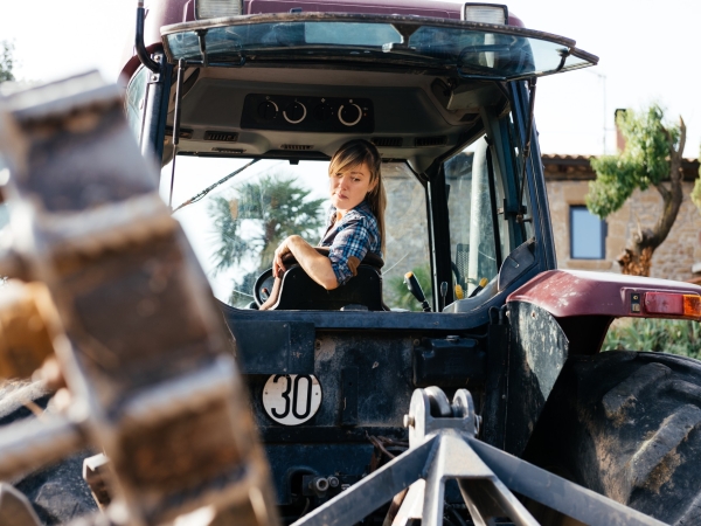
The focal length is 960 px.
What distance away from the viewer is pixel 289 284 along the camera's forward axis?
10.7 ft

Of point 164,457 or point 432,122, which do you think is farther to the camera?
point 432,122

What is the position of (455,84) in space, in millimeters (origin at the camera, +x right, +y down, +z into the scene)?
(410, -699, 3754)

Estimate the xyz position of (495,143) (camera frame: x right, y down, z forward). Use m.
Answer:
(0.55, -0.45, 3.62)

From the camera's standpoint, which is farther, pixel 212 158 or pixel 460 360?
pixel 212 158

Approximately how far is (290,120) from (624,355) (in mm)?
1926

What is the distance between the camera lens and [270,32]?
286 centimetres

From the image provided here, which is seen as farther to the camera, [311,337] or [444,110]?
[444,110]

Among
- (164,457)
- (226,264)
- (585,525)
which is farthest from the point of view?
(226,264)

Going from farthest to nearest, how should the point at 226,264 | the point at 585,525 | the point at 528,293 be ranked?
the point at 226,264 → the point at 528,293 → the point at 585,525

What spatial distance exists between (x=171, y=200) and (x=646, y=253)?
17113 mm

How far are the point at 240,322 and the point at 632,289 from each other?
3.63 feet

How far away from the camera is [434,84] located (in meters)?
3.99

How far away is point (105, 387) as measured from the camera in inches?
30.4

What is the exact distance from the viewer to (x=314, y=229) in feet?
13.0

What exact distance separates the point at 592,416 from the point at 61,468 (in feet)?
4.62

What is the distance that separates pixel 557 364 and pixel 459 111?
5.30ft

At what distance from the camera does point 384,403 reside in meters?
2.98

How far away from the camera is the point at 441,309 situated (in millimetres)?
4559

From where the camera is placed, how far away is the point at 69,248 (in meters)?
0.77

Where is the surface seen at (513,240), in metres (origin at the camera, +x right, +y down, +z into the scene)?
(0.61, -0.09, 3.57)

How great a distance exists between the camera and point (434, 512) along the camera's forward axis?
1.83m

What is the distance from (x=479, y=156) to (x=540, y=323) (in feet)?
4.31
